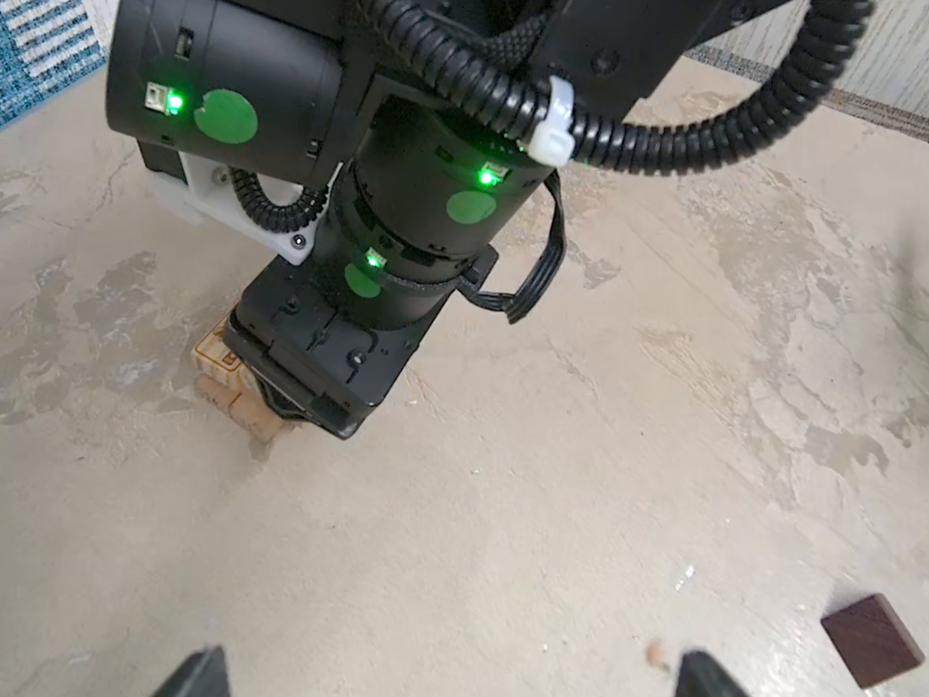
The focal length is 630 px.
[INFO] measured fingertip distance to the wood block tower (meters): 0.273
